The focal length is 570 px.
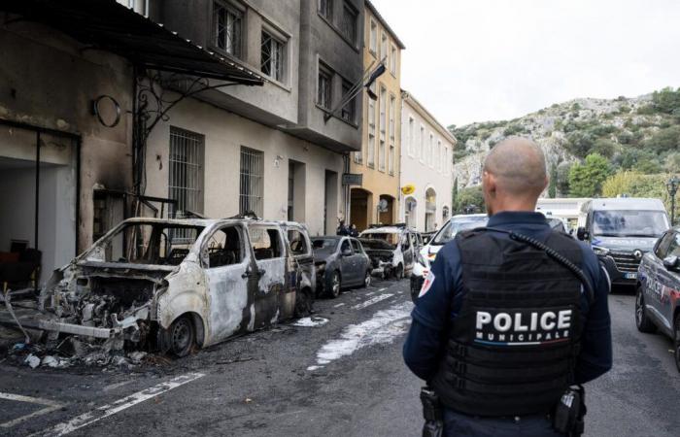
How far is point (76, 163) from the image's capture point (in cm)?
1055

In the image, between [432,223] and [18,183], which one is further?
[432,223]

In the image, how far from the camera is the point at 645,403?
5543 mm

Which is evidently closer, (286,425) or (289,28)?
(286,425)

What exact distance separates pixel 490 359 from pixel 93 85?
1055cm

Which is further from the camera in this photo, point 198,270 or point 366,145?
point 366,145

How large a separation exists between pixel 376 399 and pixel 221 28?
11.4m

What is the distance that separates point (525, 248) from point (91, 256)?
6885 mm

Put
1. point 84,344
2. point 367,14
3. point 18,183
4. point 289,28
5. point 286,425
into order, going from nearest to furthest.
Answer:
point 286,425 < point 84,344 < point 18,183 < point 289,28 < point 367,14

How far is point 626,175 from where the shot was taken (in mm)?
69750

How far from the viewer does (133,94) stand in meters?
11.8

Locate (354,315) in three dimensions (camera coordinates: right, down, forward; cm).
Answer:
(26, 180, 1070)

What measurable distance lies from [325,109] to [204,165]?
5845 mm

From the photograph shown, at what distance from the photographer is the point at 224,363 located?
6809 millimetres

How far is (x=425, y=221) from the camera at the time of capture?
40.2 meters

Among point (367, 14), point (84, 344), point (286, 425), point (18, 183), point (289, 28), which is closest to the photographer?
point (286, 425)

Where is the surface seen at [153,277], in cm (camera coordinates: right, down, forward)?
(-223, 71, 689)

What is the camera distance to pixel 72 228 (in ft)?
34.8

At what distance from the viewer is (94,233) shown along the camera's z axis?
36.5 ft

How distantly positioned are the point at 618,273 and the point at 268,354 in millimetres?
10344

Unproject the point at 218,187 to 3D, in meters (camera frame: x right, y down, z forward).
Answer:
(-3.14, -0.79, 14.78)

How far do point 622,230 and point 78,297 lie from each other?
44.1ft

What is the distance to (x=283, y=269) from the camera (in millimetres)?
9266
